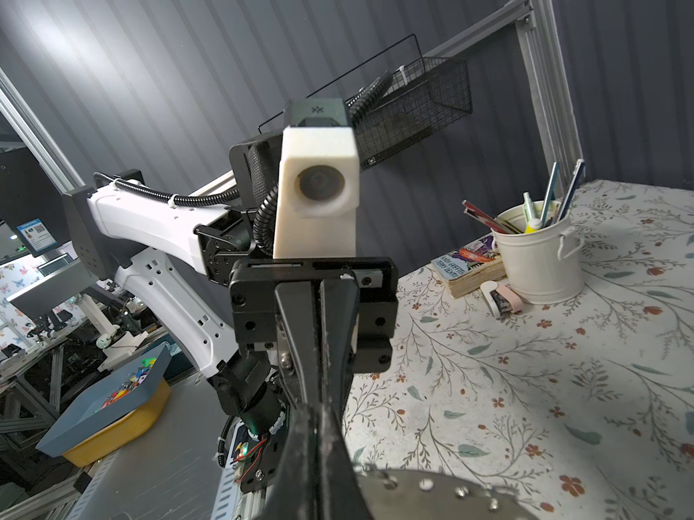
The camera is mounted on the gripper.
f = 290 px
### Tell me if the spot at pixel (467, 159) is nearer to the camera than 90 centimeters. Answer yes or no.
yes

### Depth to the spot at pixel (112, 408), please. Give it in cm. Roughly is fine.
59 centimeters

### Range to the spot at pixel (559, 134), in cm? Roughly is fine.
71 centimeters

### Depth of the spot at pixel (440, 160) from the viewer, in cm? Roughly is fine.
71 centimeters

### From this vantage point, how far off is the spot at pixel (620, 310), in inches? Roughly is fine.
16 inches

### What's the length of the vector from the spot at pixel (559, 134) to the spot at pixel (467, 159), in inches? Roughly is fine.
8 inches

